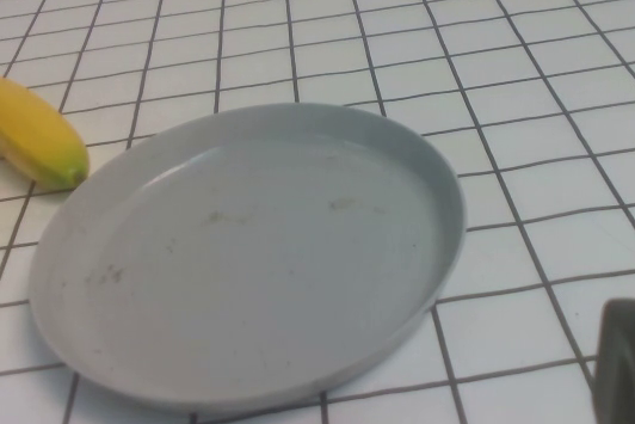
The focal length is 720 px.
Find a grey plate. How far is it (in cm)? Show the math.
Location: (240, 254)
Edges: (29, 304), (463, 214)
Size in the image = sqrt((463 - 29)**2 + (304 - 214)**2) = 443 px
True size ~ 18.9 cm
Depth = focal length * true size / size in the image = 720 * 18.9 / 443 = 30.7 cm
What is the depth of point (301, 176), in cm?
37.8
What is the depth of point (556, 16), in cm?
49.4
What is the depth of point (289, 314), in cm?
30.7
